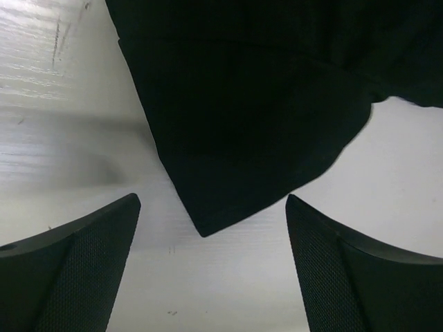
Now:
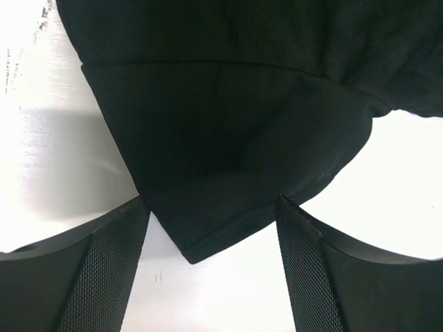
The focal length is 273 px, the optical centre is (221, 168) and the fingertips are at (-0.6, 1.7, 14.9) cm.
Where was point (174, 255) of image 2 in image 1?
[187, 228]
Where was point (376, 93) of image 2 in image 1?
[376, 79]
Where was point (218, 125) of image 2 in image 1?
[231, 101]
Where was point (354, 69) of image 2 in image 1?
[356, 56]
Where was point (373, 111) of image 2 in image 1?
[372, 96]
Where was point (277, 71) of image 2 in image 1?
[286, 54]
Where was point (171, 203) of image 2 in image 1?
[188, 174]
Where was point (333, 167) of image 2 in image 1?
[336, 147]
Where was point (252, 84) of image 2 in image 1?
[263, 63]
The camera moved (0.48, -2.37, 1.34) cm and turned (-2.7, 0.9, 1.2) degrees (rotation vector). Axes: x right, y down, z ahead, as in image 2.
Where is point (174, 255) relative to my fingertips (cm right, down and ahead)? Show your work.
In image 1: (187, 228)
Lens distortion: small
Corrected for the turn = (187, 228) rotated by (2.7, -0.9, -1.2) degrees = (184, 215)
Disparity in y = 215 - 255 = -40 px
Pixels from centre = 215 - 168 = 47 px
Depth = (focal length * move down - pixels from centre * move ahead) / disparity = (273 * (-2.37) - 47 * 1.34) / (-40) = (-647.01 - 62.98) / (-40) = -709.99 / (-40) = 17.7 cm
Right of the camera = (x - centre x) * depth / focal length = (174 - 221) * 17.7 / 273 = -3.0 cm
Down from the camera = (y - centre y) * depth / focal length = (255 - 168) * 17.7 / 273 = 5.6 cm
Offset = (right, down, depth) - fingertips = (-3.0, 5.6, 17.7) - (-0.6, 1.7, 14.9) = (-2.4, 3.9, 2.8) cm
Between the fingers? no
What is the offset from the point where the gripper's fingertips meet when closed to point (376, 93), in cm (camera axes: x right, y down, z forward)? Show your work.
In image 1: (376, 79)
Lens distortion: small
Corrected for the turn = (376, 79) rotated by (2.7, -0.9, -1.2) degrees = (371, 62)
Disparity in y = 62 - 93 = -31 px
Pixels from centre = 62 - 168 = -106 px
Depth = (focal length * move down - pixels from centre * move ahead) / disparity = (273 * (-2.37) - (-106) * 1.34) / (-31) = (-647.01 - (-142.04)) / (-31) = -504.97 / (-31) = 16.3 cm
Right of the camera: about 9.4 cm
Down from the camera: about -4.6 cm
Offset = (right, down, depth) - fingertips = (9.4, -4.6, 16.3) - (-0.6, 1.7, 14.9) = (10.0, -6.3, 1.4) cm
Between the fingers? no
